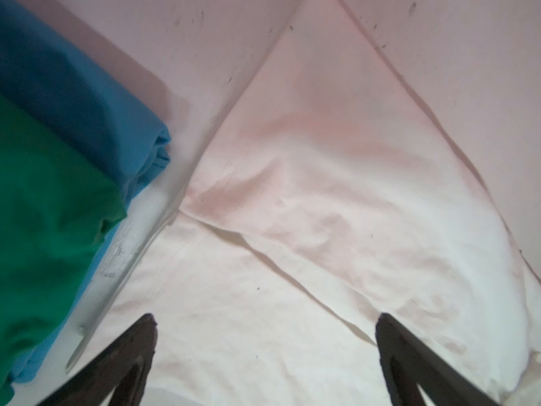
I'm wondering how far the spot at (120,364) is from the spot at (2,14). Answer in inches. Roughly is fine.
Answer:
5
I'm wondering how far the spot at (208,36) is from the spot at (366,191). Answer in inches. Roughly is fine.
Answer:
5
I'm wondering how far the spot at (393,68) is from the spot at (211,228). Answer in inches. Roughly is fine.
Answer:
6
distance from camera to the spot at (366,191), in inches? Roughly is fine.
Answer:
6
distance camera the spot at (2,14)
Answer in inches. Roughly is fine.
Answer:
3
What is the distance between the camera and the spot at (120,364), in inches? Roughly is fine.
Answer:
3
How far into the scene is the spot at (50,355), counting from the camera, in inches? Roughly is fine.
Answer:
6
